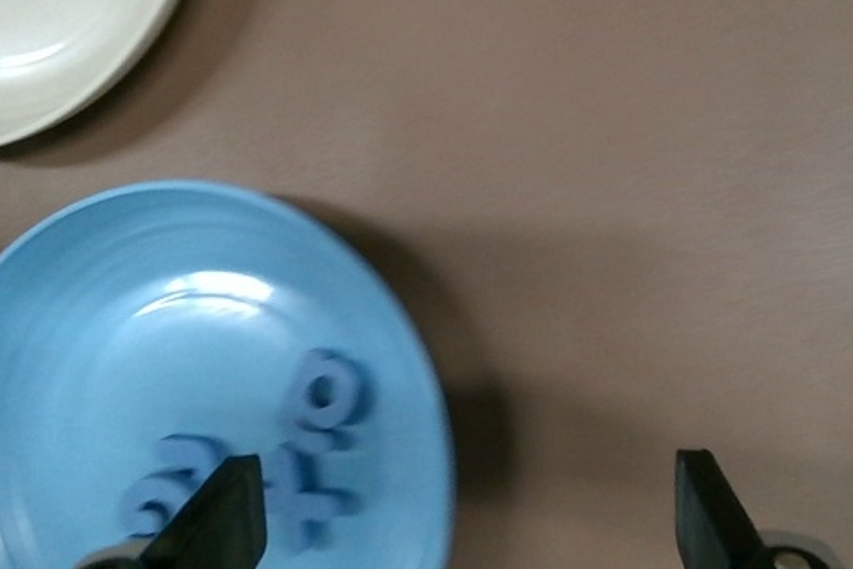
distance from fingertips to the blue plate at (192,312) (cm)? 14.6
